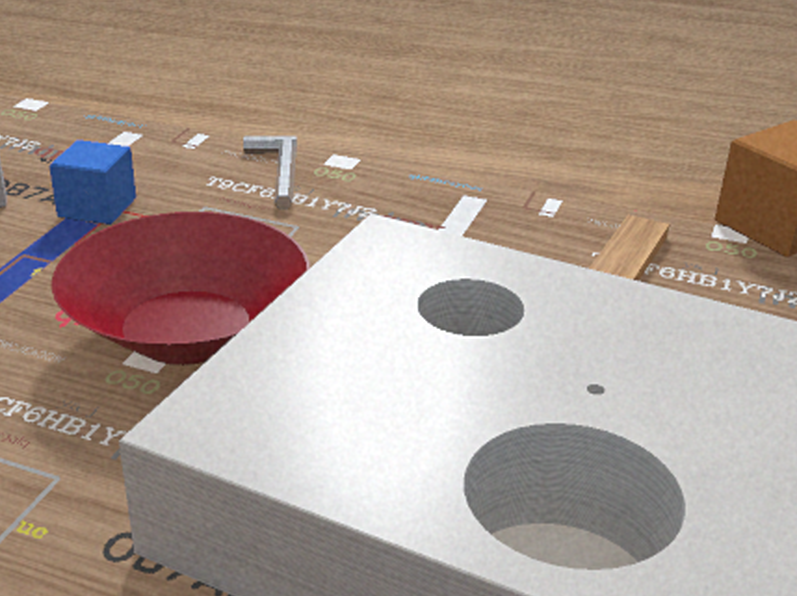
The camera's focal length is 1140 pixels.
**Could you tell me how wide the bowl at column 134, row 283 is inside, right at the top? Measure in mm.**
89

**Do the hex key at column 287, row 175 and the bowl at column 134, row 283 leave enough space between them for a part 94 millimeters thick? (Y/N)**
N.

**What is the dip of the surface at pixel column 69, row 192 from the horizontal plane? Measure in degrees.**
90

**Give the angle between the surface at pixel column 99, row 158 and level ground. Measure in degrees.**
1

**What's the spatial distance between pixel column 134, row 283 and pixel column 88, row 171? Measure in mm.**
74

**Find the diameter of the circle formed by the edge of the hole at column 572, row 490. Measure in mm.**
55

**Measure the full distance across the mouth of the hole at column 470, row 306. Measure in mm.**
34

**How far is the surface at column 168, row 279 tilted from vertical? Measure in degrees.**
45

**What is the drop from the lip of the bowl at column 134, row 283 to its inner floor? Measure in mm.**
22

